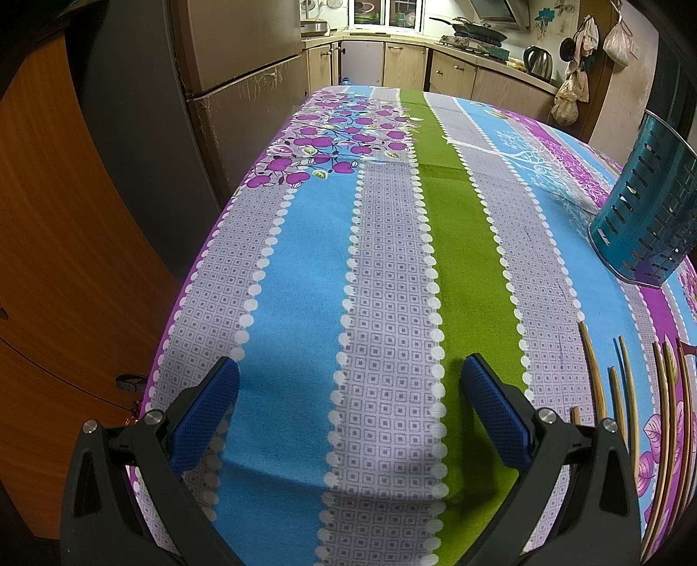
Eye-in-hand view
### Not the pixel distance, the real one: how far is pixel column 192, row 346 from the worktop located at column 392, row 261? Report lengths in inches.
Around 4.5 inches, point to point.

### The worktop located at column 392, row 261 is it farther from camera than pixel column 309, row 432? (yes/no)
yes

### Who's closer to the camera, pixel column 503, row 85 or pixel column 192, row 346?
Pixel column 192, row 346 is closer.

